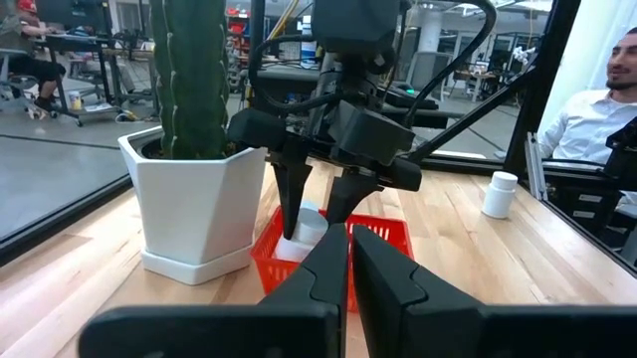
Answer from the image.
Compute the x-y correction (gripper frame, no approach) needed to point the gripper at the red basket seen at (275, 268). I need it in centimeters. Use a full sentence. Pointing the fingers straight at the red basket calls for a shift of 5.7 centimetres to the left and 13.6 centimetres down.
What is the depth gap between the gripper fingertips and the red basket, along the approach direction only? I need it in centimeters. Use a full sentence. The approach-axis offset between the TCP and the red basket is 17.6 centimetres.
